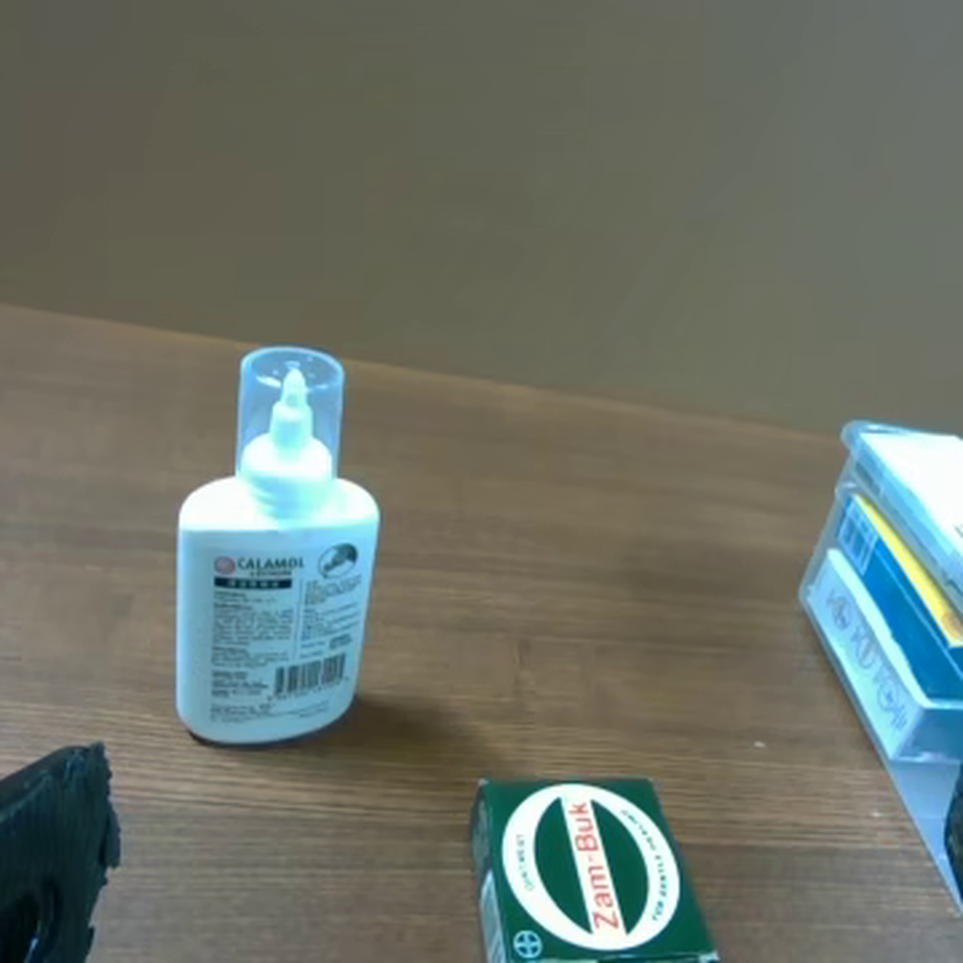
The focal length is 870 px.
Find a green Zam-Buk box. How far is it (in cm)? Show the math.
Position in the image: (579, 865)
Edges: (477, 870), (683, 870)
Size in the image = 683 - 477 = 206 px
True size ≈ 6.4 cm
Depth = focal length * true size / size in the image = 870 * 6.4 / 206 = 27.0 cm
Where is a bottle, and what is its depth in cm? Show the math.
Position in the image: (276, 522)
Edges: (180, 545), (375, 545)
Size in the image = 375 - 180 = 195 px
True size ≈ 6.0 cm
Depth = focal length * true size / size in the image = 870 * 6.0 / 195 = 26.8 cm
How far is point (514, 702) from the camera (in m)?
0.358
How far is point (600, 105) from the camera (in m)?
0.541
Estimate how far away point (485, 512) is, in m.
0.477
